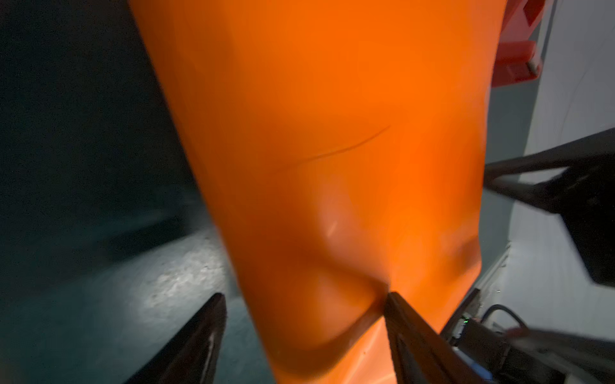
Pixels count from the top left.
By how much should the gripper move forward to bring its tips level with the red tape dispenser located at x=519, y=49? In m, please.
0.140 m
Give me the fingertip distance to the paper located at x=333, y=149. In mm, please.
69 mm
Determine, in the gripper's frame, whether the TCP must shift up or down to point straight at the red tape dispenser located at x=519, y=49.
up
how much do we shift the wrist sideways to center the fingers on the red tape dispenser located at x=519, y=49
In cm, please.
17.4 cm right
